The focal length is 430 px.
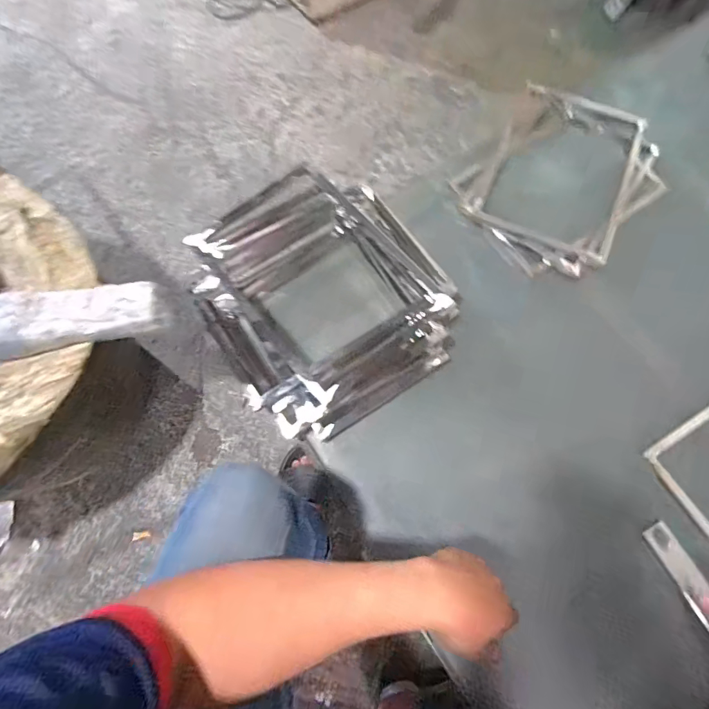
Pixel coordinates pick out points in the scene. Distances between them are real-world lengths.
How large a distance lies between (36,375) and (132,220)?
648 mm

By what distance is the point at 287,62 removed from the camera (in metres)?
1.253

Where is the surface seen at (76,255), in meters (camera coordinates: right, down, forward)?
(-0.430, -0.154, 0.662)

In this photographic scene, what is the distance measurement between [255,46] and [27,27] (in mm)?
694

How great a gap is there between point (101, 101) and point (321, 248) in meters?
0.933

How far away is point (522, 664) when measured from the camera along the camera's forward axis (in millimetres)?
663

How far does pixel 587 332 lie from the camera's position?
2.484 feet

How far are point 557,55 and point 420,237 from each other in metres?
0.921

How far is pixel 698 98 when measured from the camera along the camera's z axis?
3.371 ft

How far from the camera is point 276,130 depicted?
1.175 m

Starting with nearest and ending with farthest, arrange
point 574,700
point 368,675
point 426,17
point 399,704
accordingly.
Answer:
1. point 574,700
2. point 399,704
3. point 368,675
4. point 426,17

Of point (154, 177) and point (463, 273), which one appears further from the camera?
point (154, 177)

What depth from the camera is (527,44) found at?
1.282m

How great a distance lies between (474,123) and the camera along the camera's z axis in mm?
1201

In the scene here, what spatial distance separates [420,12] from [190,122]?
76.7 centimetres

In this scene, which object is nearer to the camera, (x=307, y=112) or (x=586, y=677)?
(x=586, y=677)

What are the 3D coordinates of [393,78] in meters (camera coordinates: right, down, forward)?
(0.113, -0.801, 1.236)

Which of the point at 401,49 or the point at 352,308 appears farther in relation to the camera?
the point at 401,49

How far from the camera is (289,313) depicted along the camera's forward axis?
30.99 inches

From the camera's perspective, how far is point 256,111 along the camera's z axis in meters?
1.187

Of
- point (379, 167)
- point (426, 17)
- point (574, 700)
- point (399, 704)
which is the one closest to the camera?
point (574, 700)

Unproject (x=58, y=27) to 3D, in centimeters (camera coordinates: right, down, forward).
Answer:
(-88.9, -98.2, 128.3)

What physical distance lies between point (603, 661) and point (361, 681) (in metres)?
0.415
